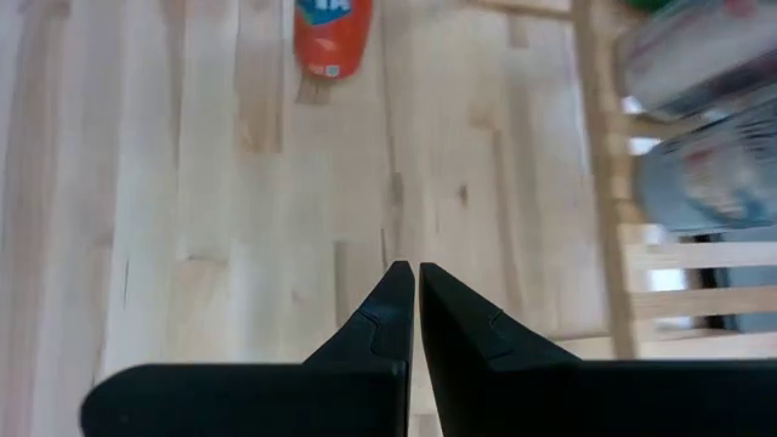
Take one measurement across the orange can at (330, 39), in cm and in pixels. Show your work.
Physical size ≈ 6.2 cm
Endpoints: (294, 39), (366, 39)
Apparent size = 366 - 294 = 72 px
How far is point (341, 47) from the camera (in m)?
0.334
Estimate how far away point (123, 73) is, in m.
0.334
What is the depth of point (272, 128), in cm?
35.5
